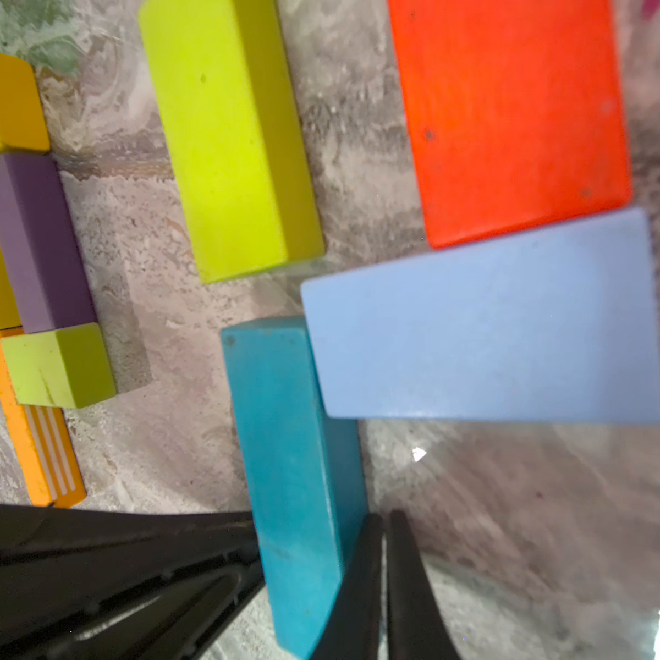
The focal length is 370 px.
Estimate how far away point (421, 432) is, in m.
0.088
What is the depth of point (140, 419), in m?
0.152
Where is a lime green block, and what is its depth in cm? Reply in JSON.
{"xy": [213, 44], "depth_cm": 7.6}
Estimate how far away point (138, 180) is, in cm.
12.1
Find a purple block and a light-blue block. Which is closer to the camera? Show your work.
Purple block: pixel (18, 177), depth ~ 13.3 cm
Light-blue block: pixel (510, 328), depth ~ 5.9 cm
Compare the depths: 5.9 < 13.3
Answer: light-blue block
